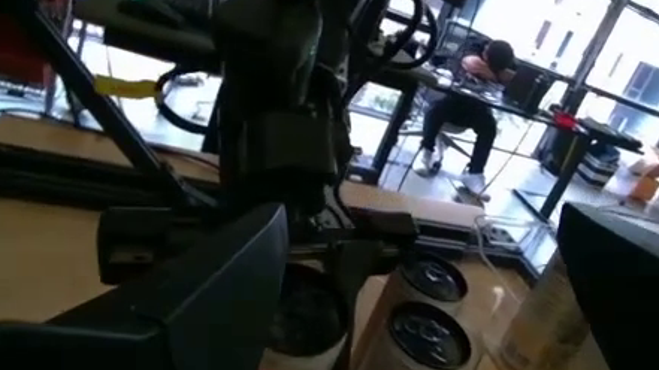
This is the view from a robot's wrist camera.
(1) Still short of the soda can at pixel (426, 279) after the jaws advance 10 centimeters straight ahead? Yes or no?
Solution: yes
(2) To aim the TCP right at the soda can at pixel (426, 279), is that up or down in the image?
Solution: down
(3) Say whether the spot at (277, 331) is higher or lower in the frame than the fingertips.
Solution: lower
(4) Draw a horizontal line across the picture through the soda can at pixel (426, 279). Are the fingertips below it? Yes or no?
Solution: no
